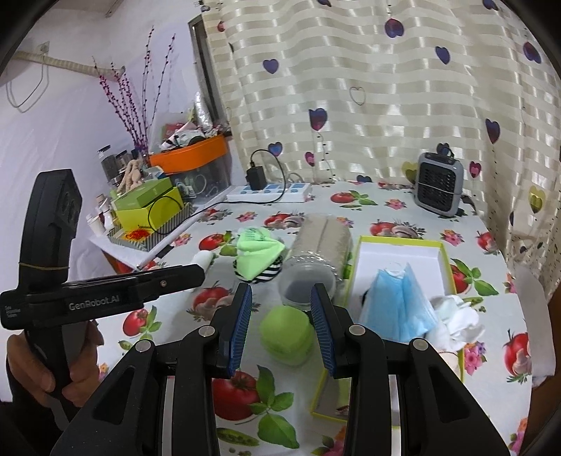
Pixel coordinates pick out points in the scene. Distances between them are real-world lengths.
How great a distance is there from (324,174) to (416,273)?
44.4cm

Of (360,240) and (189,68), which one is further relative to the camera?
(189,68)

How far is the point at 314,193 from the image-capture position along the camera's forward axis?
0.608m

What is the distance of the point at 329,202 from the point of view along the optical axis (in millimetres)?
540

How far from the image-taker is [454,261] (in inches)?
11.06

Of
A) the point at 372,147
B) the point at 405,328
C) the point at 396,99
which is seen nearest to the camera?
the point at 405,328

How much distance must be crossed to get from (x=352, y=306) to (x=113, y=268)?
1248 mm

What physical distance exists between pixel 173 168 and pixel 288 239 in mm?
493

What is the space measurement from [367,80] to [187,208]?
0.654m

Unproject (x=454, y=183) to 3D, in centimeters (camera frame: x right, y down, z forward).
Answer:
(36.6, -10.8, 32.9)

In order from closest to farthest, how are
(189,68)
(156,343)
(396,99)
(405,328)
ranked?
(405,328) → (156,343) → (396,99) → (189,68)

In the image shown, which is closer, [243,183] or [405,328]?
[405,328]

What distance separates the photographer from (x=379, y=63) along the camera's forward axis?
380 millimetres

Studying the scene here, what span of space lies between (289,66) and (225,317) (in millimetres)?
653

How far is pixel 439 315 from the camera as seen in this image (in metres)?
0.159

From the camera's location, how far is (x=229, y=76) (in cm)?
54.3

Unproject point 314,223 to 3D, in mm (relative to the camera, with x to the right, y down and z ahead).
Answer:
(57, -18, 343)

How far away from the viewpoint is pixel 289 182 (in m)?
0.693

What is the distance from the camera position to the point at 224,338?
2.97 inches

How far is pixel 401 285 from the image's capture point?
21.9 cm

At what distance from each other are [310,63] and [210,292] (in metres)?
0.582

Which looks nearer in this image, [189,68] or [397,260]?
[397,260]

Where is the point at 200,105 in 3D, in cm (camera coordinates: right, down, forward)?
(-28.8, -47.5, 64.5)
